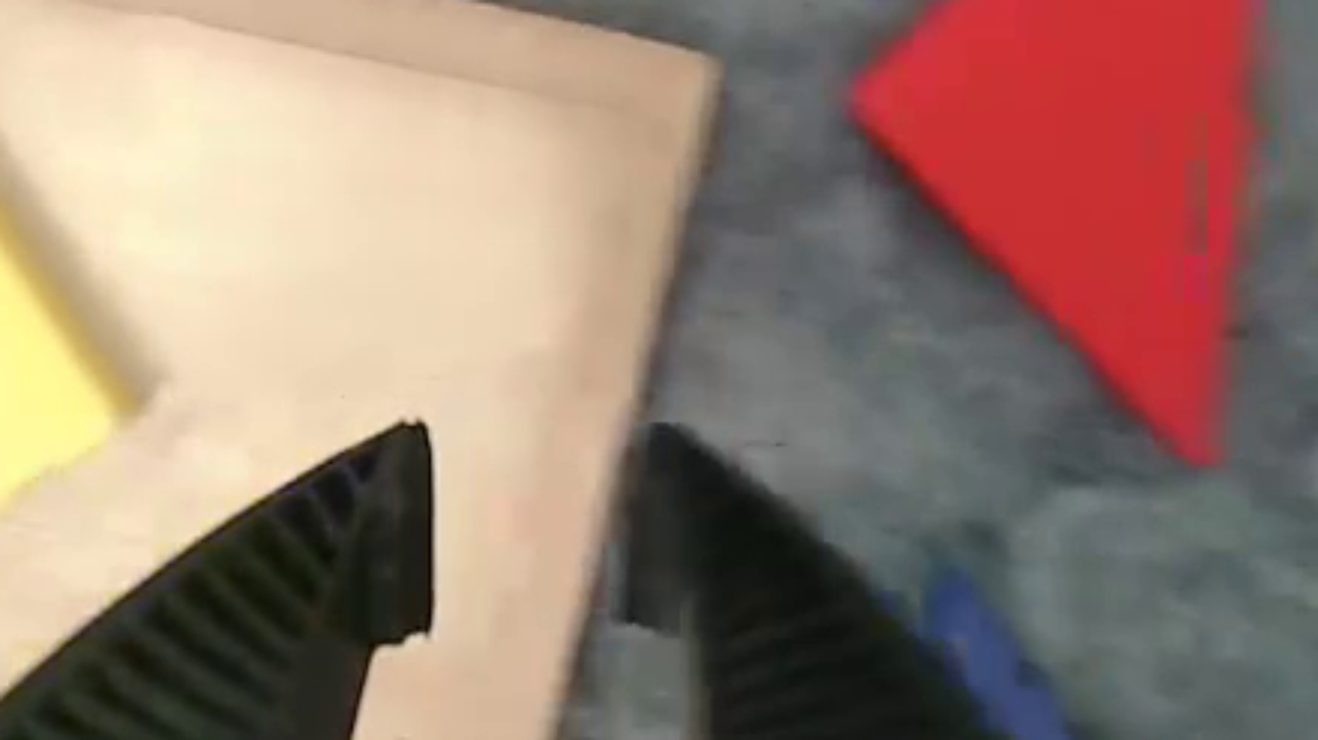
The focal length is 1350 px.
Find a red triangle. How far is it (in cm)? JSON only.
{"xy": [1133, 136], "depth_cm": 17.5}
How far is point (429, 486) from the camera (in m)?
0.123
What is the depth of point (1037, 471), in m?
0.183
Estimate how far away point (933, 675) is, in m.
0.096
